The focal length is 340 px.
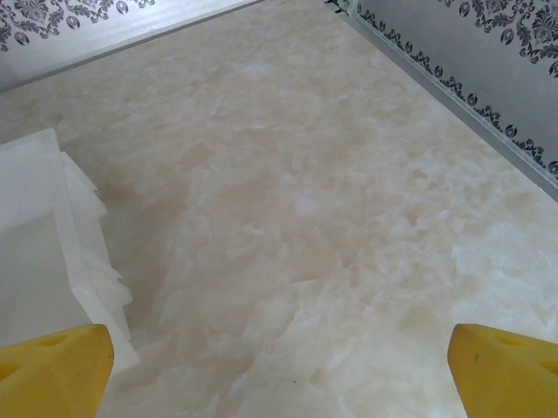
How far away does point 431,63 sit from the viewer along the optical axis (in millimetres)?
440

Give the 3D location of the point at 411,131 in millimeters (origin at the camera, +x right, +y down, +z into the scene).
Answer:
(132, -82, 341)

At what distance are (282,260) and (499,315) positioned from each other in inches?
6.44

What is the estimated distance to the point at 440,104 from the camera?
356mm

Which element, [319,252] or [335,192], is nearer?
[319,252]

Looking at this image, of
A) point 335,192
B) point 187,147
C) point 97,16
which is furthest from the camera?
point 97,16

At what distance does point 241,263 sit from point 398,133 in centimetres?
20.0

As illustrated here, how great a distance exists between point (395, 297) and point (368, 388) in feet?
0.222

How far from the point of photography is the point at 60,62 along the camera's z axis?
0.429 meters

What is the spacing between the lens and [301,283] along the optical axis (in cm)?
26.8

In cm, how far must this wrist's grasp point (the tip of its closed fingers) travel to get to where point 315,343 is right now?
16.4

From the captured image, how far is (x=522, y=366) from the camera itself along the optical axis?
0.068 m

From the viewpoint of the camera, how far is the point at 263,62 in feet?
1.346

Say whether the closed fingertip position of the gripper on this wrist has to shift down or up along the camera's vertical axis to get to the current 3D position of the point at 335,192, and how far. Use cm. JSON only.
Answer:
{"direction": "up", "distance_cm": 5.4}

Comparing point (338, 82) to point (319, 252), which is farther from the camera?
point (338, 82)

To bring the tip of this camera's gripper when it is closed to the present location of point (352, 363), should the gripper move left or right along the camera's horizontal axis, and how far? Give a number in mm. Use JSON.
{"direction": "right", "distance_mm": 50}

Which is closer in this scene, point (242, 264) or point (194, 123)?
point (242, 264)

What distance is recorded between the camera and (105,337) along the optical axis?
9.1 cm

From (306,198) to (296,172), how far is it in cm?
3.0

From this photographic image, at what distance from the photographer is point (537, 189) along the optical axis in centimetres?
29.7

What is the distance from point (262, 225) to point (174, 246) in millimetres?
77

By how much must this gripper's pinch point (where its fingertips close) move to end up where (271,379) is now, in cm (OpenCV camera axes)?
(-0.6, 7.9, 14.1)

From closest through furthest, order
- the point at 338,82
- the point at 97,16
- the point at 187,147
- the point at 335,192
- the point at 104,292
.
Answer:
the point at 104,292 → the point at 335,192 → the point at 187,147 → the point at 338,82 → the point at 97,16

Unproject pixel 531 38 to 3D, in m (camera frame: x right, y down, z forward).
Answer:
(0.236, -0.163, 0.318)

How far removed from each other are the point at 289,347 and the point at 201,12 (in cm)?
44.4

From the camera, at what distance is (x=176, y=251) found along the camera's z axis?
0.288 metres

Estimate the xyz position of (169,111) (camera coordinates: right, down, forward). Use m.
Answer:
(-0.121, -0.112, 0.377)
